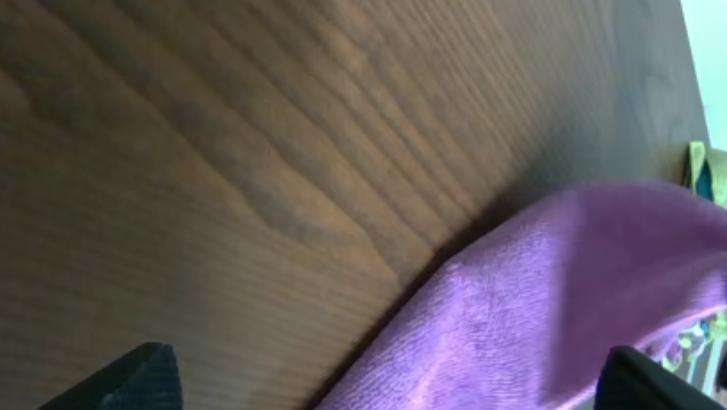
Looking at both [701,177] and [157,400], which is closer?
[157,400]

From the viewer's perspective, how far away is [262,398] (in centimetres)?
20.2

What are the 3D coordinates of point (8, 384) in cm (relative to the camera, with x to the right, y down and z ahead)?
(-8.1, 4.1, 13.7)

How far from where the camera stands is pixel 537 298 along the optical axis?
10.87 inches

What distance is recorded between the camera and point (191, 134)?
0.521 feet

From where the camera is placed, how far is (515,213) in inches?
12.89

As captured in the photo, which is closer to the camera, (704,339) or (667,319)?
(667,319)

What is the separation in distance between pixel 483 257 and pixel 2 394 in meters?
0.19

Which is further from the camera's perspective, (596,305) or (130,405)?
(596,305)

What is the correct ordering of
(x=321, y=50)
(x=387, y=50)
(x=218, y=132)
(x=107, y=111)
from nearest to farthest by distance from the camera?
(x=107, y=111) → (x=218, y=132) → (x=321, y=50) → (x=387, y=50)

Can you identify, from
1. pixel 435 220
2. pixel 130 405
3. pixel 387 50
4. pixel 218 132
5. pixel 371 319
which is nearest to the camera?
pixel 130 405

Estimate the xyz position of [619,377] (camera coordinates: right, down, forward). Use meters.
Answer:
(0.039, 0.026, 0.088)

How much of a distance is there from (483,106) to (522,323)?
0.344 ft

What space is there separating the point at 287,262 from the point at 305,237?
0.034ft

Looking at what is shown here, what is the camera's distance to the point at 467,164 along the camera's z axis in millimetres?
276

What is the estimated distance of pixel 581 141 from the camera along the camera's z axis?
387 millimetres

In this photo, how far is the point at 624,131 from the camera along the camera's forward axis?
45.6 cm

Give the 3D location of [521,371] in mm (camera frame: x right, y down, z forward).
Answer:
(73, 77, 271)

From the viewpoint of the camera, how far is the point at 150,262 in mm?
158

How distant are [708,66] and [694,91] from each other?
0.04m

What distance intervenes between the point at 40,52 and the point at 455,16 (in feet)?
0.55

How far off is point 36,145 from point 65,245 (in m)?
0.03

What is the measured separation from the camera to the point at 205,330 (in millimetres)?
177
